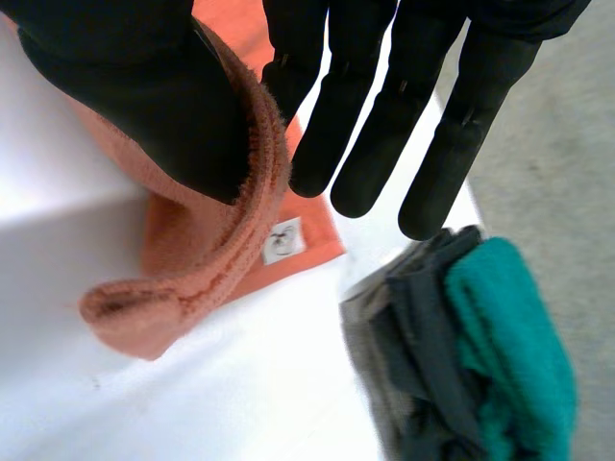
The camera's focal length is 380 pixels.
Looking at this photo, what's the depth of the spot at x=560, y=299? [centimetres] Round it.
64 cm

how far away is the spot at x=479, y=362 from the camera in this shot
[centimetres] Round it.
31 cm

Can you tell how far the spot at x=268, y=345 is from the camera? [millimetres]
309 mm

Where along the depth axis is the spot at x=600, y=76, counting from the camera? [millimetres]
527 mm

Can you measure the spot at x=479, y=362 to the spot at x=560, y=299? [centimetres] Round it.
44 cm

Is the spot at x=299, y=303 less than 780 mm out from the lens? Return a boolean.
True

